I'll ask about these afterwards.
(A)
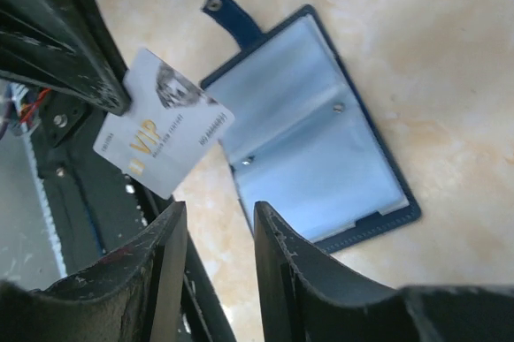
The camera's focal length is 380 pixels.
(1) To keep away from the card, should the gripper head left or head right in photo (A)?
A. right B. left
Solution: A
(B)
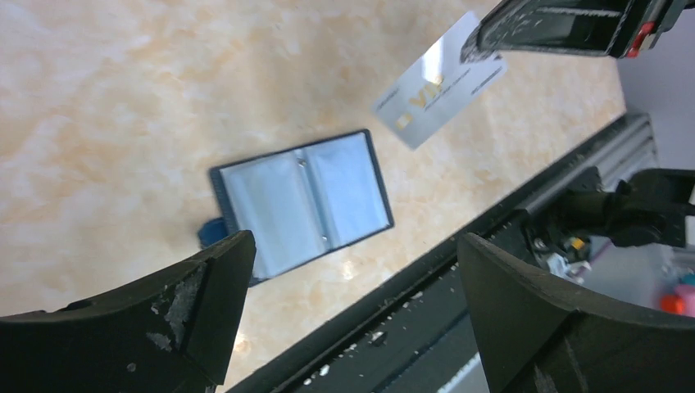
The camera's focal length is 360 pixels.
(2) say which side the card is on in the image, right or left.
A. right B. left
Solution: A
